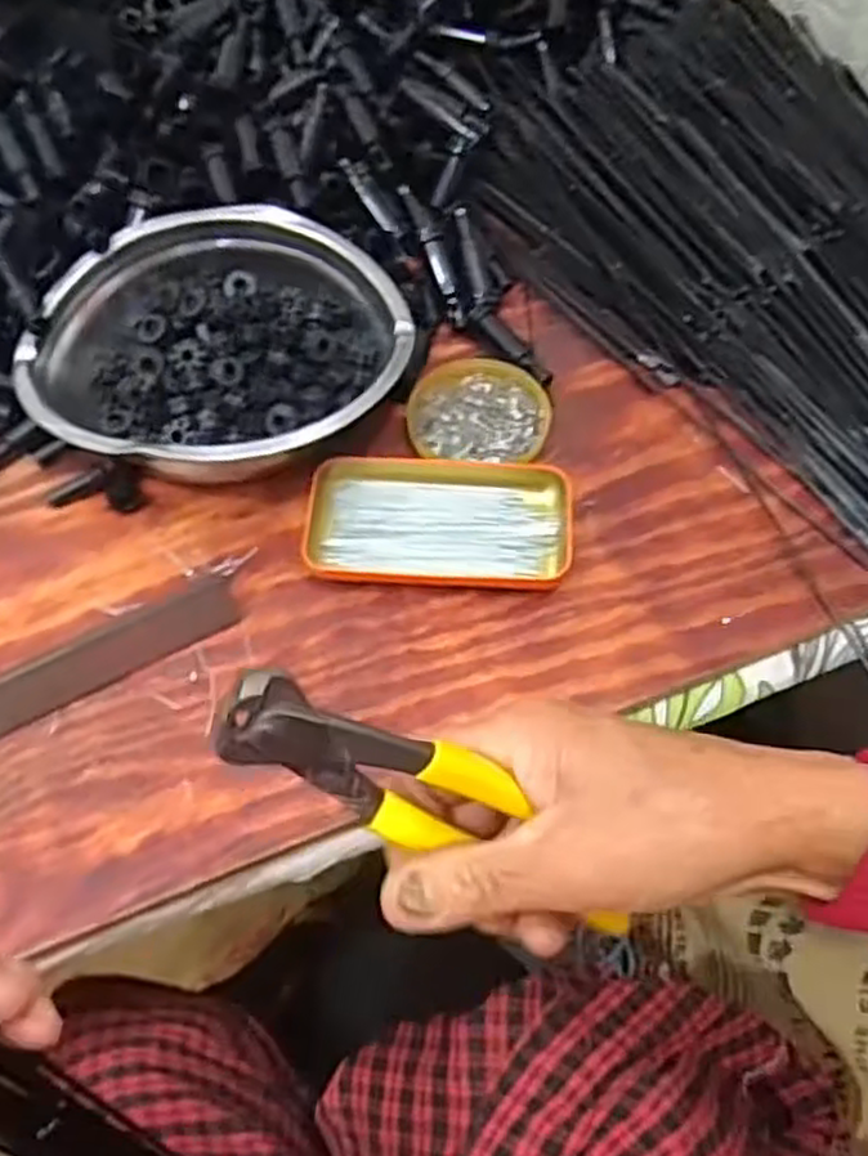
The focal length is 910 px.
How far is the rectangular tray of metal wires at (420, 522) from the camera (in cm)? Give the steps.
Endpoints: (306, 517), (572, 529)
Real span ≈ 14.8 cm
Span in the image = √((572 - 306)² + (529 - 517)²) = 266 px
Distance = focal length × real span / span in the image = 910 × 14.8 / 266 = 50.6 cm
